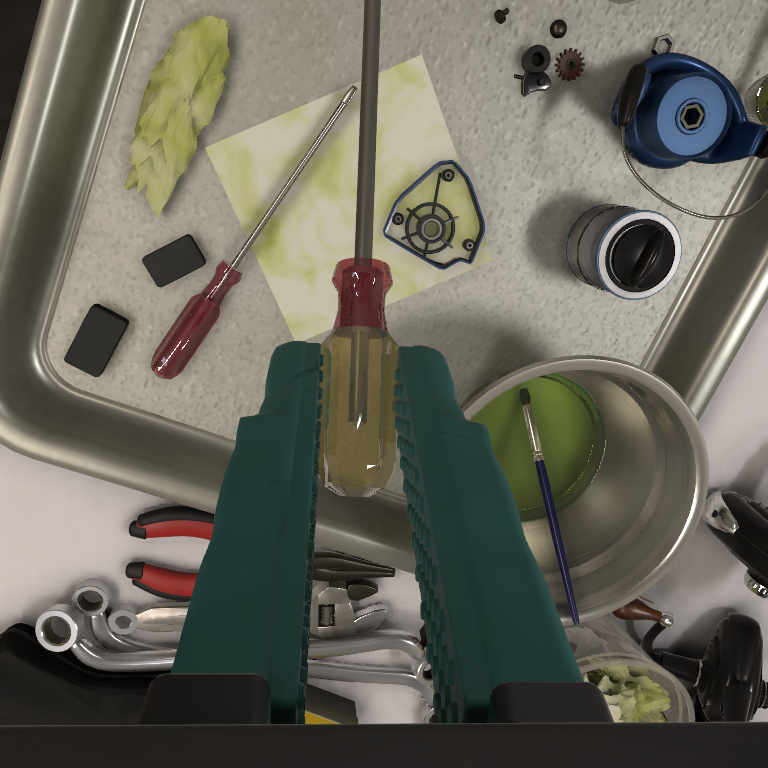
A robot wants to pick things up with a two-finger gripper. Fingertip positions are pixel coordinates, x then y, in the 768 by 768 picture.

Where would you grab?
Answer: [[70, 377], [122, 296]]

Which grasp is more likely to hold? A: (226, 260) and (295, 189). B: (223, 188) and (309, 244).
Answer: B

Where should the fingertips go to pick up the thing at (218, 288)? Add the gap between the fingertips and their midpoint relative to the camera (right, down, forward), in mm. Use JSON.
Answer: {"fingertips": [[228, 218], [279, 252]], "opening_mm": 26, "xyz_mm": [-57, -66, 307]}

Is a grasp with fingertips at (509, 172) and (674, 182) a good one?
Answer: No

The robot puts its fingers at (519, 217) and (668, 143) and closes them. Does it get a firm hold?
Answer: No

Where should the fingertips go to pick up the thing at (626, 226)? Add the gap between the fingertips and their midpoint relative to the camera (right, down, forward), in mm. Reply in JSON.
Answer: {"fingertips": [[594, 312], [645, 182]], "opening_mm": 60, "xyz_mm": [106, -60, 312]}

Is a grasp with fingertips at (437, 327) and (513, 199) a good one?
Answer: No

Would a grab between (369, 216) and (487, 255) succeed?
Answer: Yes

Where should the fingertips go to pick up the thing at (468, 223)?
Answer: [[410, 282], [473, 140]]

